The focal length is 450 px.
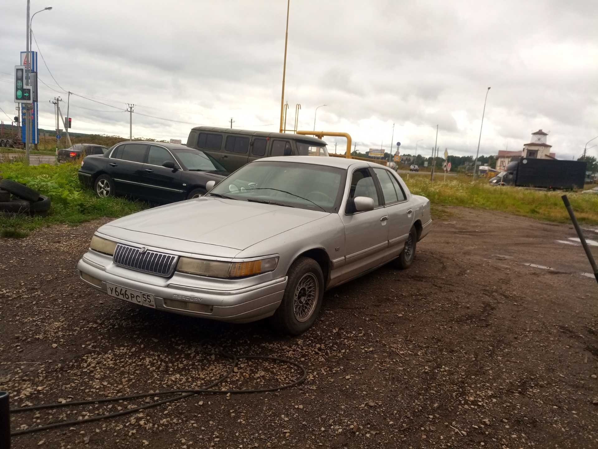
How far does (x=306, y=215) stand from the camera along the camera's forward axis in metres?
4.15

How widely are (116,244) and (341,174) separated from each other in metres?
2.38

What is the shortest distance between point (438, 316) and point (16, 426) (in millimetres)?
3703

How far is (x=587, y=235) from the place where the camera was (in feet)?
40.1

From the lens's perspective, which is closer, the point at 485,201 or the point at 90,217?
the point at 90,217

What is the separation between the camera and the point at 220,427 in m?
2.56

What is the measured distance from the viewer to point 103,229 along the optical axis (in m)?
3.82

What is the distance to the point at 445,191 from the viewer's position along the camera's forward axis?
18.5 m

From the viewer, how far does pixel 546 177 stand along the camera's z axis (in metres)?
33.7

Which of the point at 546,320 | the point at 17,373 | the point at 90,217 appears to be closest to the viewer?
the point at 17,373

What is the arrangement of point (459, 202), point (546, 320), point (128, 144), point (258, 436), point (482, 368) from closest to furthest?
point (258, 436), point (482, 368), point (546, 320), point (128, 144), point (459, 202)

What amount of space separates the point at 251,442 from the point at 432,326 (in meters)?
2.46

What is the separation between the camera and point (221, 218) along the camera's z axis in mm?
3912

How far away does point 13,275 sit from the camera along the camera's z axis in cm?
486

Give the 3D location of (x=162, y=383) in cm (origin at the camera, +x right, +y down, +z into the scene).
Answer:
(-90, 105, 296)

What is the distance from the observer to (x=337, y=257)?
168 inches

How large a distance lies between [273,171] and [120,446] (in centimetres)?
326

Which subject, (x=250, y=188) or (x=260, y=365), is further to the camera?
(x=250, y=188)

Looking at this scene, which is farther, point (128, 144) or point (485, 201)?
point (485, 201)

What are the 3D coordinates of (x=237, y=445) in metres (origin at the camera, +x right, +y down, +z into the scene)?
(-0.33, 1.19, 2.43)

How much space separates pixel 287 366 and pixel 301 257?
906 millimetres

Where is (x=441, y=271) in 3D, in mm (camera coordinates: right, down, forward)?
(2109, 694, 6676)

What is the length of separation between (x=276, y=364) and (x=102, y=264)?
158cm
